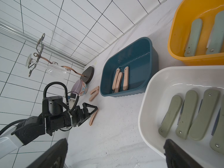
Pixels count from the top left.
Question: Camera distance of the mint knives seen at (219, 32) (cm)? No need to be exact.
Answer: 21 cm

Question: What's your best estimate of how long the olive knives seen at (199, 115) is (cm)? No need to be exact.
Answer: 10 cm

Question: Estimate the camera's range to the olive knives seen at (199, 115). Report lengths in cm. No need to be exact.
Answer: 20 cm

